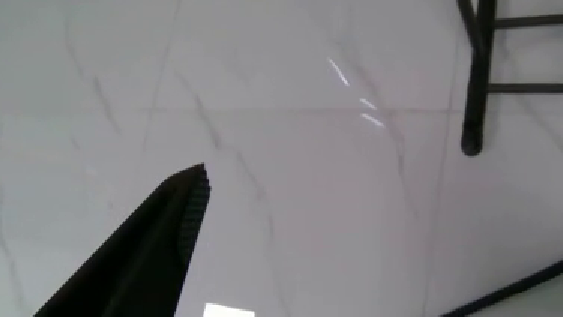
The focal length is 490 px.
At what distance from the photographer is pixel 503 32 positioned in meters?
0.972

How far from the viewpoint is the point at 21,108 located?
162.3 centimetres

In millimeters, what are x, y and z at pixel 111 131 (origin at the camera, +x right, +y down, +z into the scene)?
(-452, -70, 1420)

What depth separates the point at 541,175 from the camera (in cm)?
85.5

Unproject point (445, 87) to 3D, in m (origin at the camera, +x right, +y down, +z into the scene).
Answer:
(0.344, -0.148, 1.000)

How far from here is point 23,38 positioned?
5.671 ft

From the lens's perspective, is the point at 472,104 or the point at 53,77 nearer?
the point at 472,104

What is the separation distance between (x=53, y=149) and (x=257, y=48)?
67.8 centimetres

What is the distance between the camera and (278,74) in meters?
1.214

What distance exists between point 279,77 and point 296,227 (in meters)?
0.375

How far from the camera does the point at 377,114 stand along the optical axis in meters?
1.057

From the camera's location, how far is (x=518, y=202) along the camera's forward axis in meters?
0.861

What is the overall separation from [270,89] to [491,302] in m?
0.700

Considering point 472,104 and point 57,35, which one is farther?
point 57,35

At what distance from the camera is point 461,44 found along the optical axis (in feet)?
3.314

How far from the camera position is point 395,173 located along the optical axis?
996mm

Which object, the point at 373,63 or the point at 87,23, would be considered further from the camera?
the point at 87,23

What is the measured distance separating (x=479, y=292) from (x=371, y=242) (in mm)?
235

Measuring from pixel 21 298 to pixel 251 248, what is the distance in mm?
707

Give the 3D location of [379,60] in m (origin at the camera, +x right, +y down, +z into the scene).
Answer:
(0.221, -0.218, 1.095)

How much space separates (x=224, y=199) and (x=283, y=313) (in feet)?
1.007

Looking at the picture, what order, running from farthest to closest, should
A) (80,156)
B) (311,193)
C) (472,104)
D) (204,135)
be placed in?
(80,156), (204,135), (311,193), (472,104)

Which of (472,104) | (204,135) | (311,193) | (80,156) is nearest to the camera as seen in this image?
(472,104)
